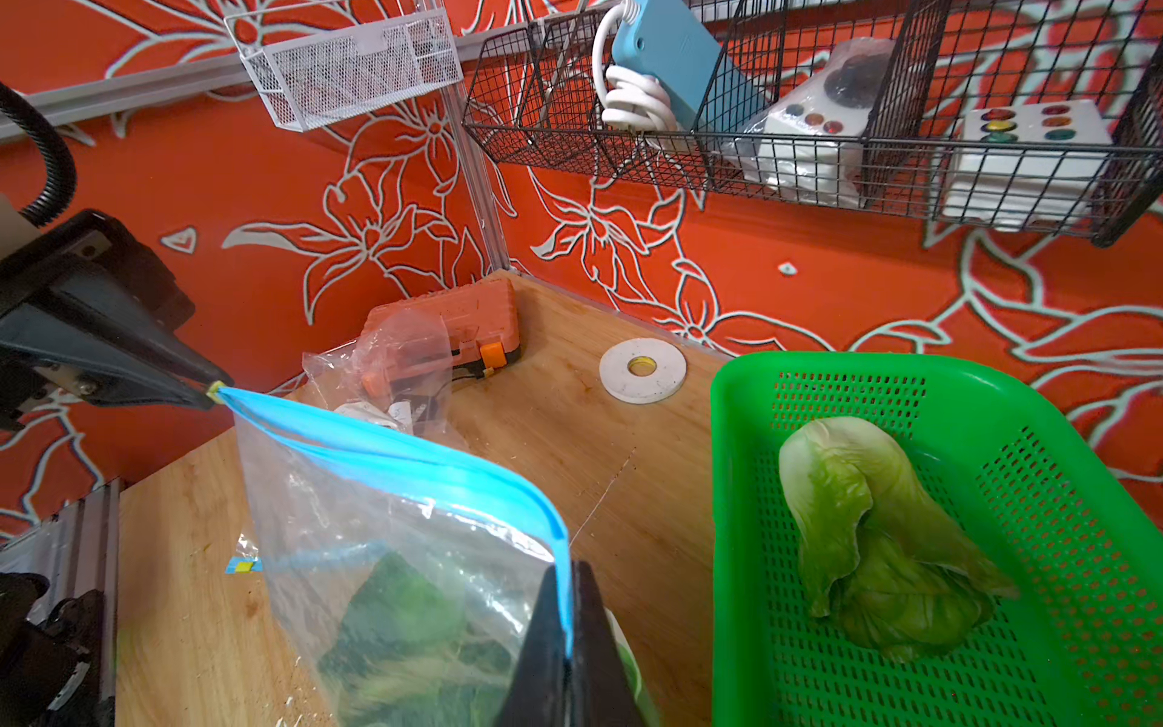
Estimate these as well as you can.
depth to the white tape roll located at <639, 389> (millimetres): 553
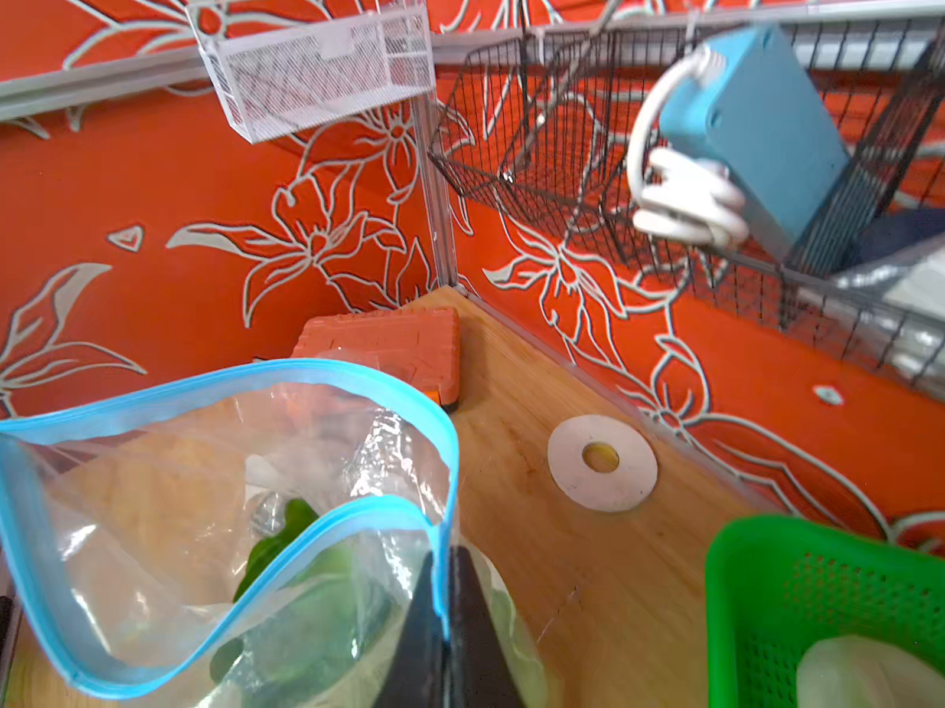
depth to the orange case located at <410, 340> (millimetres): 613
